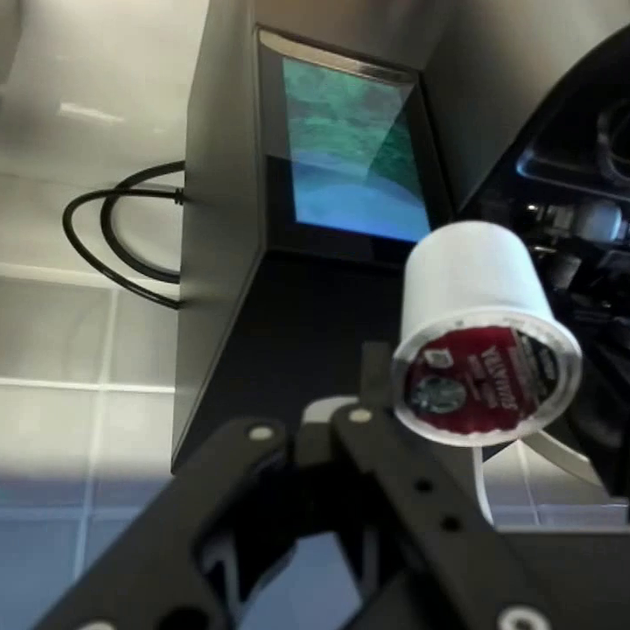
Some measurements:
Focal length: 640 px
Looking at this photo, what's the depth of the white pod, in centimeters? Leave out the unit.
14.6

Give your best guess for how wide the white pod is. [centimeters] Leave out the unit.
4.2

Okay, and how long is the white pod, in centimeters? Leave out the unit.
6.0

